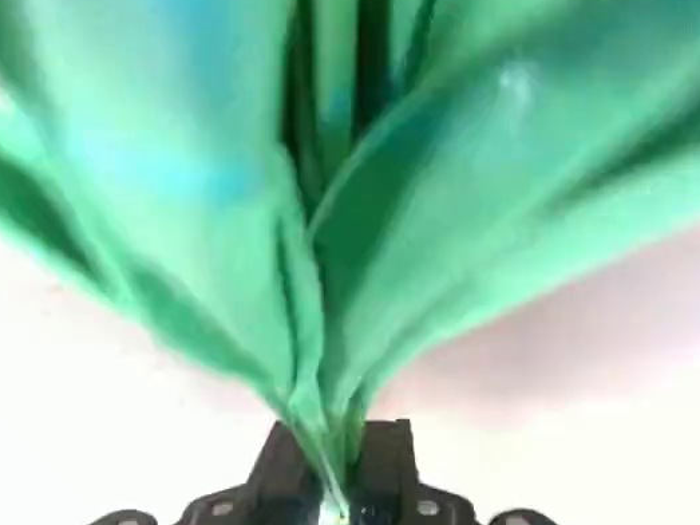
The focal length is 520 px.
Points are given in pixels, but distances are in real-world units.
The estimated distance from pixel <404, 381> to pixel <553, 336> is six centimetres.
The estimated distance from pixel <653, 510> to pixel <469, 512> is twenty-two centimetres.
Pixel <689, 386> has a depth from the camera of twenty centimetres.
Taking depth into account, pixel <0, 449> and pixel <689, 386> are thirty-two centimetres apart.
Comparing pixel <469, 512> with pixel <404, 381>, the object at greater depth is pixel <404, 381>.
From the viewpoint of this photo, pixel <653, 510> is twenty-six centimetres away.
